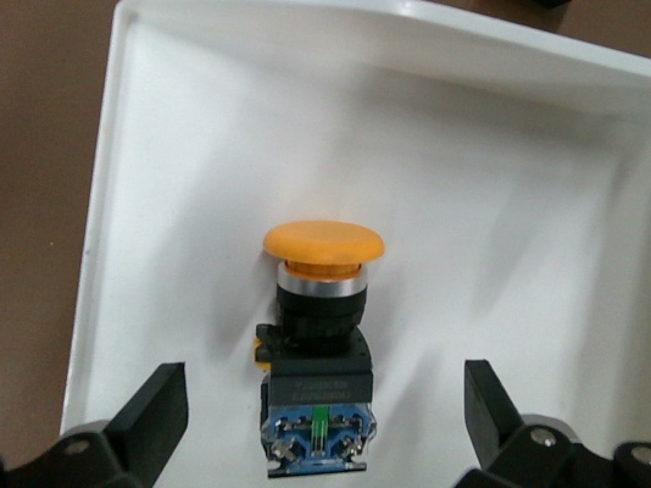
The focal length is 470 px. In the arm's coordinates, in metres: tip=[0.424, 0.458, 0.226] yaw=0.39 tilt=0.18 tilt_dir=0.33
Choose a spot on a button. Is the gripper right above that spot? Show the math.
Button: at (321, 342)
Going straight down, the gripper lands at: (325, 369)
Error right in the picture ≈ -0.002 m
Error up in the picture ≈ 0.016 m
Picture right, in the arm's axes = (cos(yaw), sin(yaw)) = (cos(0.39), sin(0.39)) = (0.925, 0.380)
Picture up, in the arm's axes = (-sin(yaw), cos(yaw)) = (-0.380, 0.925)
Move = error right * picture right + error up * picture up = -0.002 * (0.925, 0.380) + 0.016 * (-0.380, 0.925) = (-0.008, 0.014) m
Goal = tip + move = (0.424, 0.458) + (-0.008, 0.014) = (0.416, 0.472) m
Length of the move = sqrt((-0.008)^2 + 0.014^2) = 0.016 m
Lined up (within 0.02 m)? 0.016 < 0.02, so yes
